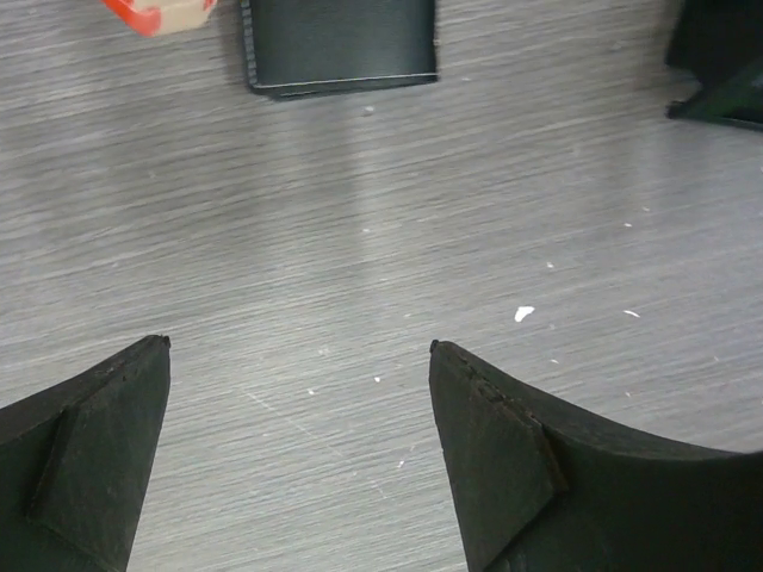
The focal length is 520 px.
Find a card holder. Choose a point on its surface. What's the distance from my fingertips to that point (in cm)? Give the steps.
Where the fingertips would meet: pixel (297, 351), depth ≈ 14.9 cm
Card holder: pixel (326, 47), depth ≈ 19.1 cm
Forward = object depth − fingertip depth = 19.1 − 14.9 = 4.2 cm
Right of the fingertips ≈ 1.0 cm
Down from the fingertips ≈ -10.8 cm
Total distance = √(forward² + right² + down²) = √(4.2² + 1.0² + (-10.8)²) = 11.6 cm
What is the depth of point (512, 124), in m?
0.232
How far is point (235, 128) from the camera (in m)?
0.214
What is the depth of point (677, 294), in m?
0.277
